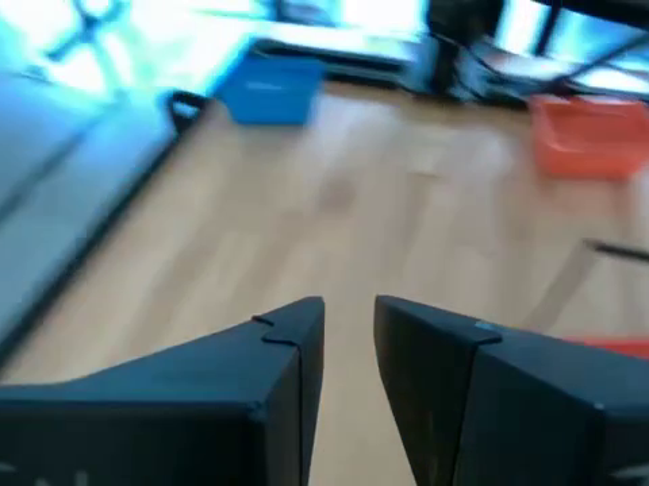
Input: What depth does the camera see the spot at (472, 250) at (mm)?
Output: 546
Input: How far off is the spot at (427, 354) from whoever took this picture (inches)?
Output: 3.0
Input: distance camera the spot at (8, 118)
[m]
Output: 2.133
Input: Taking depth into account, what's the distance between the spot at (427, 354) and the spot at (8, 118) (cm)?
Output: 269.5
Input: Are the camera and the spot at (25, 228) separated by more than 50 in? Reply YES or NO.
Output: YES.
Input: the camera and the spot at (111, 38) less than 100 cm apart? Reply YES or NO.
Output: NO.
